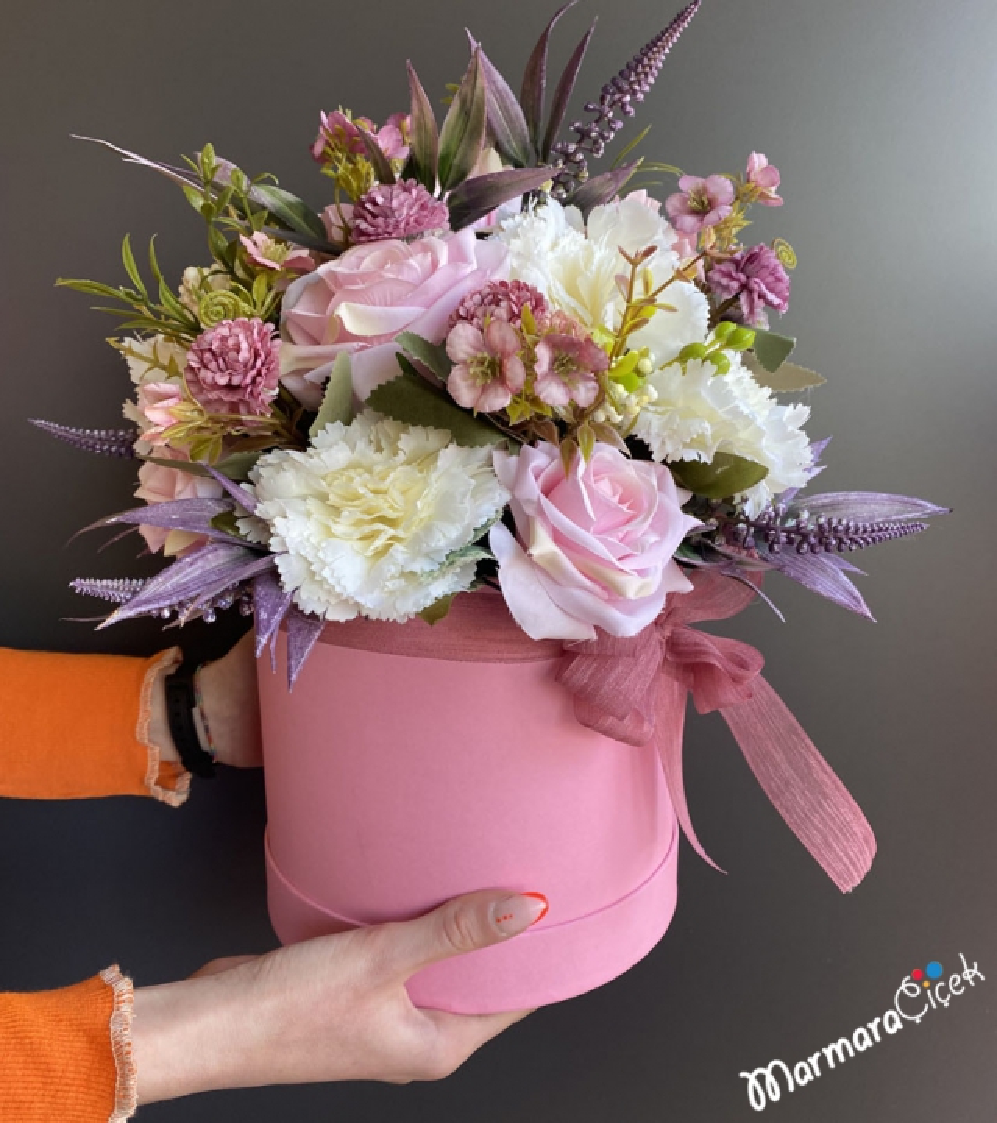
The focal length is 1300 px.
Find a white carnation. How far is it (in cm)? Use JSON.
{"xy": [375, 518], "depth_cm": 48.8}
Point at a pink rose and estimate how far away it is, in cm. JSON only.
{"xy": [378, 306], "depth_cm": 49.2}
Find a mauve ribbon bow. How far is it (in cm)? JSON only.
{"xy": [745, 704], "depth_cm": 58.2}
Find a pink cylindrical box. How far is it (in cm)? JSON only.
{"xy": [462, 804], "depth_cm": 54.2}
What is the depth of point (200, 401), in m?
0.480
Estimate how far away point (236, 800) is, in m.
0.797
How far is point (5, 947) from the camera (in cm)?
80.2
